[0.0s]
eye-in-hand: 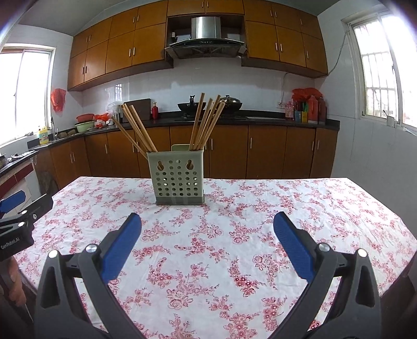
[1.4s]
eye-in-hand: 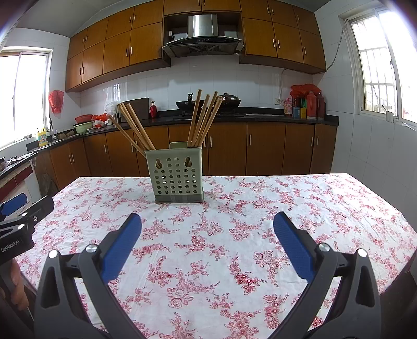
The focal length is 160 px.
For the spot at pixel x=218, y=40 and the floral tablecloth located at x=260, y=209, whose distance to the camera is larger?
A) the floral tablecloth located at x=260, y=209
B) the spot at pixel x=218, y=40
B)
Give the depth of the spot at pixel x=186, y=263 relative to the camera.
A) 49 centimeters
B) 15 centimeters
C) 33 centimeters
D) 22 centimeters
D)
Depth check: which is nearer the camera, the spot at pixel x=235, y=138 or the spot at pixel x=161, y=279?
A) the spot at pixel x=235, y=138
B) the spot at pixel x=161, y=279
B)
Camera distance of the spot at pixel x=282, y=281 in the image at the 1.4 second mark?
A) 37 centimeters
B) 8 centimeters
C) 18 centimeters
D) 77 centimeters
C)
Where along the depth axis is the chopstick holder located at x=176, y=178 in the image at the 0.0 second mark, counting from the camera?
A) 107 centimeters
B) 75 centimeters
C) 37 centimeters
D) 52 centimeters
C)
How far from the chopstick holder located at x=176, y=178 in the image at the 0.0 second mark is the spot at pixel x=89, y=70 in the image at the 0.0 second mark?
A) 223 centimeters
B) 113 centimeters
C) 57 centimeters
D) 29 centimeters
A)
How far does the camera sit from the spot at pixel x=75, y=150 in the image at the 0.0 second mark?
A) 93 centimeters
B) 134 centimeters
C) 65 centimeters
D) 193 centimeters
B)
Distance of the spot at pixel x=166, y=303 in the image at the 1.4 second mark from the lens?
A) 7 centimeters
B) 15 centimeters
B)
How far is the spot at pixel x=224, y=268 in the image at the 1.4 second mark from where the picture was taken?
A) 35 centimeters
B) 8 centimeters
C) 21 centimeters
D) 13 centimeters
C)
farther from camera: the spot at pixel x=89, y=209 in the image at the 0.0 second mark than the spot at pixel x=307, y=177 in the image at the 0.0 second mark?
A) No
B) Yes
A)
